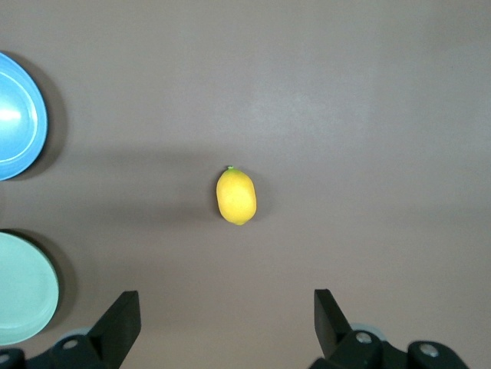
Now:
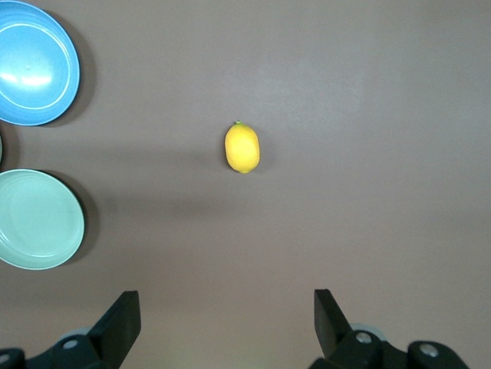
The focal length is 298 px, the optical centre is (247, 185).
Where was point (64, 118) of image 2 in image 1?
[32, 170]
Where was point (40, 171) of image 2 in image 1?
[5, 231]
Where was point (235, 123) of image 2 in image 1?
[227, 168]
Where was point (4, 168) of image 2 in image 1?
out of view
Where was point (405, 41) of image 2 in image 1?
[412, 70]
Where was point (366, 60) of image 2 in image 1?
[370, 91]
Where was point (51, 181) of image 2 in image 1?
[17, 243]
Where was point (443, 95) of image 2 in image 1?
[457, 126]
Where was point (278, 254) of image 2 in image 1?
[282, 309]
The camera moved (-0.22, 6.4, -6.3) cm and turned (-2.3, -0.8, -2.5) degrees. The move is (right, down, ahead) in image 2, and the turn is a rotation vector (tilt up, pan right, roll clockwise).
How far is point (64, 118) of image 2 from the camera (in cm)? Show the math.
Same point in image 1: (32, 170)
Lens distortion: small
Corrected for the turn = (32, 170) rotated by (2.3, 0.8, 2.5) degrees = (39, 149)
Parallax in y = 149 − 118 = 31 px
Pixels from centre = 149 − 185 = -36 px
Depth = (focal length × move down − pixels from centre × move ahead) / parallax = (298 × 6.4 − (-36) × (-6.3)) / 31 = (1907.2 − 226.8) / 31 = 1680.4 / 31 = 54.2 cm
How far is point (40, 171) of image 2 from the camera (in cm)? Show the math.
Same point in image 1: (5, 231)
Lens distortion: small
Corrected for the turn = (5, 231) rotated by (2.3, 0.8, 2.5) degrees = (11, 208)
Parallax in y = 208 − 171 = 37 px
Pixels from centre = 208 − 185 = 23 px
Depth = (focal length × move down − pixels from centre × move ahead) / parallax = (298 × 6.4 − 23 × (-6.3)) / 37 = (1907.2 − (-144.9)) / 37 = 2052.1 / 37 = 55.5 cm
